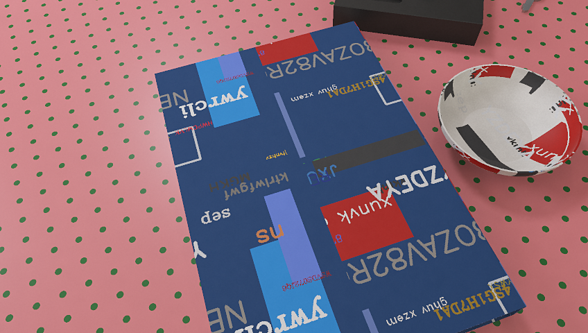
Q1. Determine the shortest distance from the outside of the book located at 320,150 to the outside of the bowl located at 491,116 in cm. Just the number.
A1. 1.3

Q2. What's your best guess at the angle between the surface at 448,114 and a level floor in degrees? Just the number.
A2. 38

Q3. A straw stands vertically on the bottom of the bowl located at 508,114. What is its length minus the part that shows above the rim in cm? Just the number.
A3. 2.3

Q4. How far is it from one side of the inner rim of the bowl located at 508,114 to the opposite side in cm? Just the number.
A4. 9.2

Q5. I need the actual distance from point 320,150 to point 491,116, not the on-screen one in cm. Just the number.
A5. 13.7

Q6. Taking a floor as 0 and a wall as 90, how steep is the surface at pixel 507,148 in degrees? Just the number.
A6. 0

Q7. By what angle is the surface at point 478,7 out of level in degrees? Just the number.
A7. 0

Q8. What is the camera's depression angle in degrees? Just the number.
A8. 58

